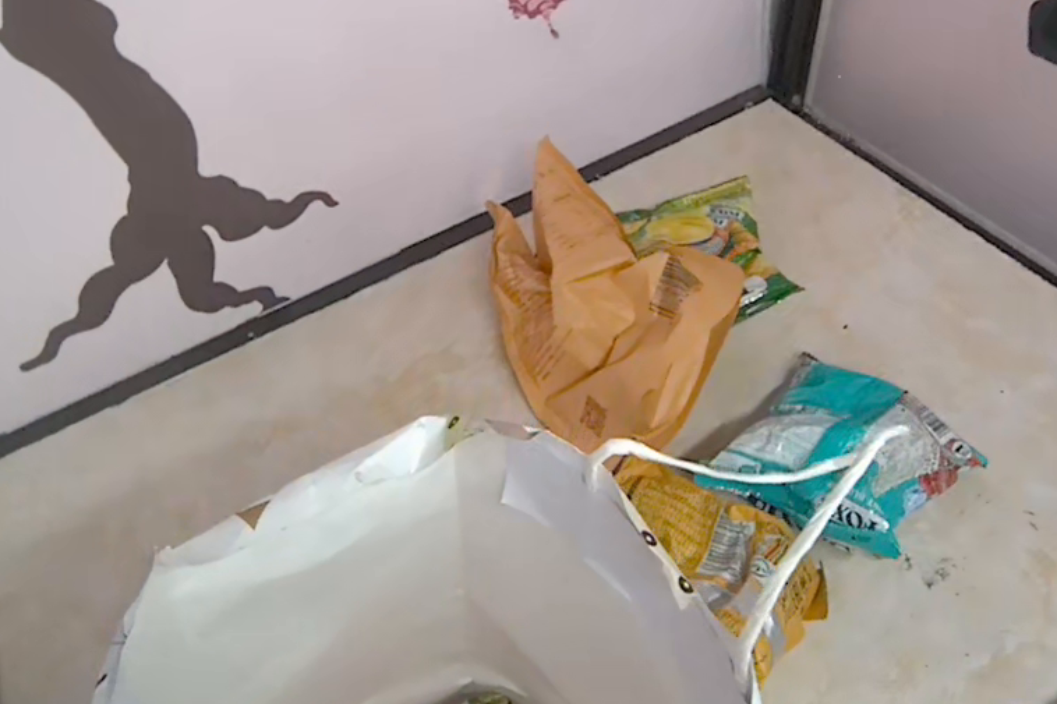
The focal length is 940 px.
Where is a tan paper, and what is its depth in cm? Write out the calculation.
Location: (612, 324)
Opposite edges: (494, 247), (699, 387)
Size in pixels = √((699 - 494)² + (387 - 247)²) = 248 px
Real size ≈ 18.0 cm
Depth = focal length · real size / size in pixels = 940 · 18.0 / 248 = 68.2 cm
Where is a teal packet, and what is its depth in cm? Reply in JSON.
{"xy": [835, 404], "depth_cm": 60.1}
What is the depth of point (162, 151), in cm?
66.4
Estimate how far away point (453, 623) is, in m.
0.439
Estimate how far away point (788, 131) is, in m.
0.880
